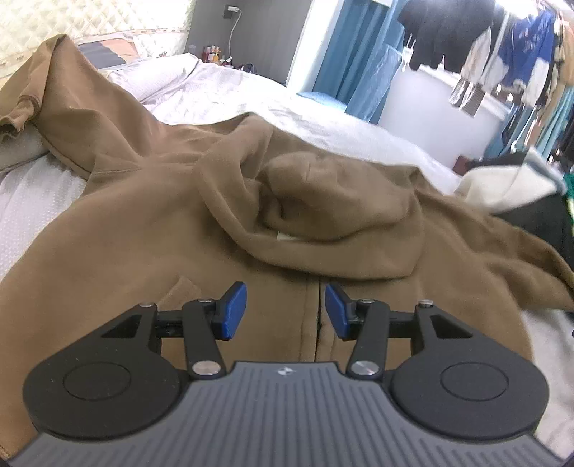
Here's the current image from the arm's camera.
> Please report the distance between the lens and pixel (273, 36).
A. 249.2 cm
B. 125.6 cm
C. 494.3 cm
B
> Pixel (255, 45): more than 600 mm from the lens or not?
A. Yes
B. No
A
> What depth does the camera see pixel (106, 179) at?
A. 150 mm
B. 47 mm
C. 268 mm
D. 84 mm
C
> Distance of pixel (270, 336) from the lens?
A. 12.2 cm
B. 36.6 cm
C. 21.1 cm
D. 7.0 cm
C
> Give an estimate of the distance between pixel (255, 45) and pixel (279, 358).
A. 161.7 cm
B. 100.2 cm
A
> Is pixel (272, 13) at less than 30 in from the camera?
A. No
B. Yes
A
